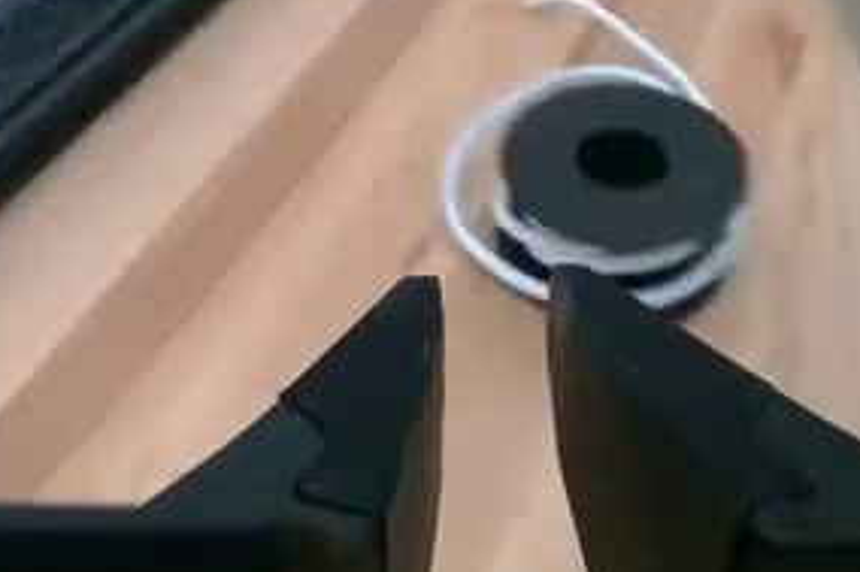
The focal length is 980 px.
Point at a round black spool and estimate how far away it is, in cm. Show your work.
Pixel: (622, 161)
Edge pixels: (532, 110), (721, 234)
Apparent span = sqrt((721 - 532)^2 + (234 - 110)^2) = 226 px
True span: about 6.5 cm
Distance from the camera = focal length * true span / apparent span = 980 * 6.5 / 226 = 28.2 cm
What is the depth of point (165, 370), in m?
0.260
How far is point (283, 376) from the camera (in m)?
0.257
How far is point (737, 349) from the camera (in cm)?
26.0
